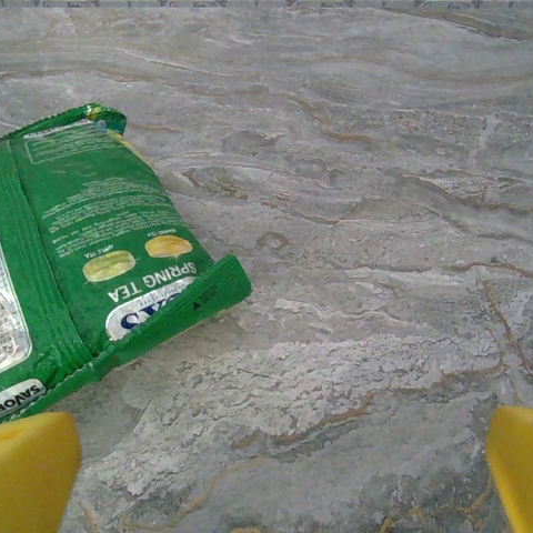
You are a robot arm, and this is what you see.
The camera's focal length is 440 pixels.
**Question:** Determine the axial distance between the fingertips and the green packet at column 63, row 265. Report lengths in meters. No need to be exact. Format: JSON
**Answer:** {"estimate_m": 0.07}

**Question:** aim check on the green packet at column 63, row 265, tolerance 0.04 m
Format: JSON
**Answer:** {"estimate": false}

